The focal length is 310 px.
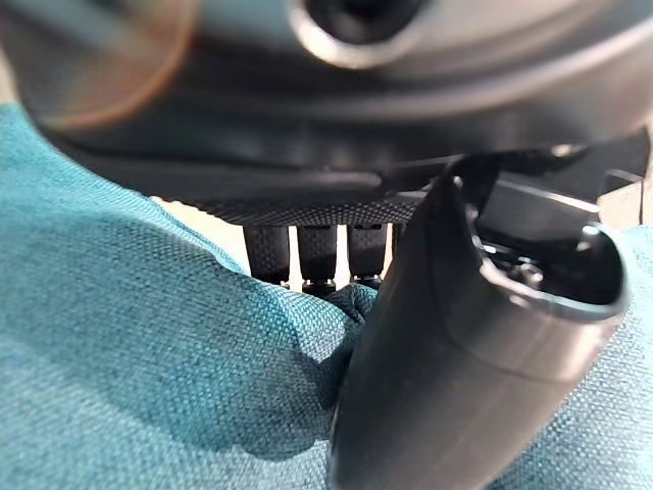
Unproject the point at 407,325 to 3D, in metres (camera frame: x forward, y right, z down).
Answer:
(0.070, 0.015, 0.015)

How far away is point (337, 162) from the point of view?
6.1 cm

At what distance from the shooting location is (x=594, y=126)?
5.3 centimetres

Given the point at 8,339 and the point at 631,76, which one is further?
the point at 8,339

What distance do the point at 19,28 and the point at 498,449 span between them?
0.129 m

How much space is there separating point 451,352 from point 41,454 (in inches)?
4.28

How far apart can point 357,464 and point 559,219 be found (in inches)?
3.18

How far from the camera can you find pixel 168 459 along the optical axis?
88 millimetres

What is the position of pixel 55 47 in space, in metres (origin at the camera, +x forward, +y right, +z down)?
(0.047, -0.044, -0.032)

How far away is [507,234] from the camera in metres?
0.064

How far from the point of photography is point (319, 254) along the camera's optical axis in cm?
13.9

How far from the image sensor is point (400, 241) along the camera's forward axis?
3.04 inches

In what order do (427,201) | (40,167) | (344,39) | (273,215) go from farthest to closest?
(40,167) → (273,215) → (427,201) → (344,39)

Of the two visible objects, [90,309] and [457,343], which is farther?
[90,309]

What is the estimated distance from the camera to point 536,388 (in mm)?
72

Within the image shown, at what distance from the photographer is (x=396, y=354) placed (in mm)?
75

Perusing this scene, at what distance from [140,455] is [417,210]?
0.331 feet

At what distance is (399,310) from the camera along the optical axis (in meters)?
0.072

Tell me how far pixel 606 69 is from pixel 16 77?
0.094 m

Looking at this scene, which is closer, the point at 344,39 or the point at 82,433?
the point at 344,39

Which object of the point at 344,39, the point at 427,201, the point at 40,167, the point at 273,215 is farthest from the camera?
the point at 40,167

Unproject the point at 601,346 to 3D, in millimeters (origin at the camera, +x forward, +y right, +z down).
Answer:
(67, 56, 19)

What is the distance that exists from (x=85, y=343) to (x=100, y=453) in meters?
0.032
